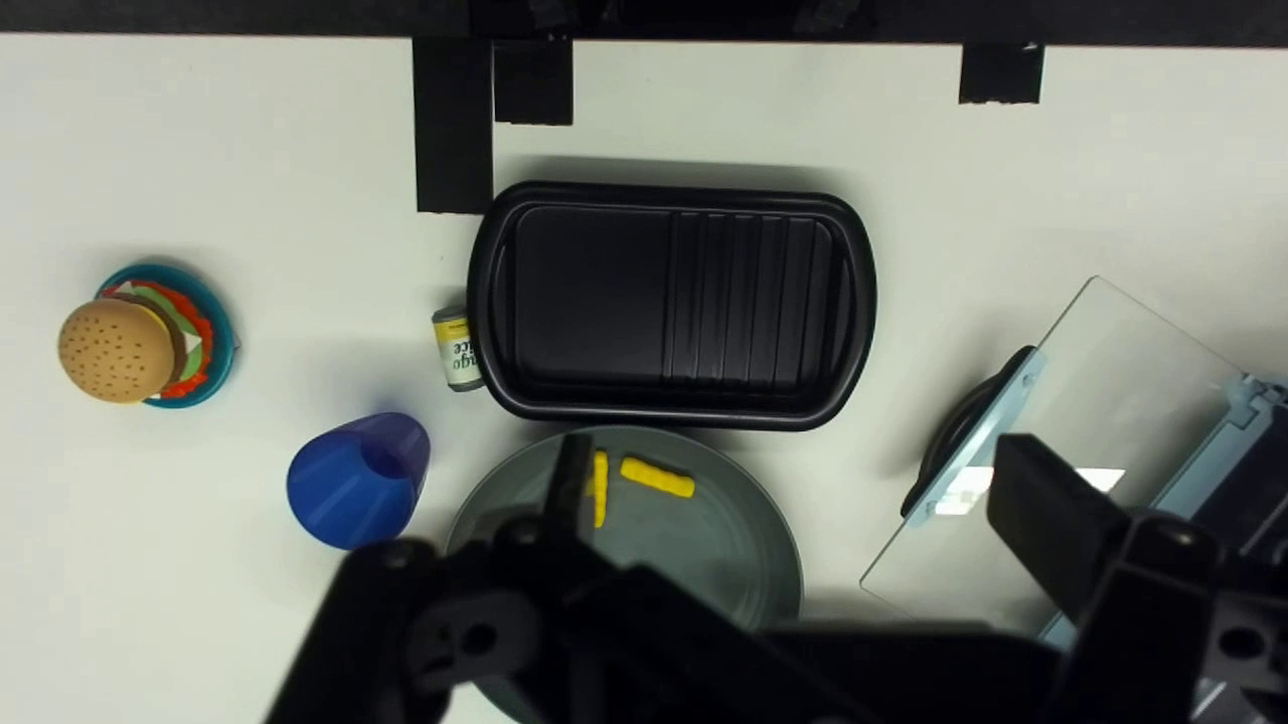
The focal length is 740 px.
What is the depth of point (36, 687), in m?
0.589
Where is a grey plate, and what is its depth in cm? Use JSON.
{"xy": [712, 536], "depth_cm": 53.8}
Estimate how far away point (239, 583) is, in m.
0.563
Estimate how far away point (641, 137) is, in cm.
47.3
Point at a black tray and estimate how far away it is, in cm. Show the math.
Position in the image: (672, 303)
Opposite edges: (468, 297), (874, 315)
Size in pixels = √((874 - 468)² + (315 - 297)²) = 406 px
Real size ≈ 26.0 cm
Distance from the camera = focal length · real size / size in pixels = 740 · 26.0 / 406 = 47.4 cm
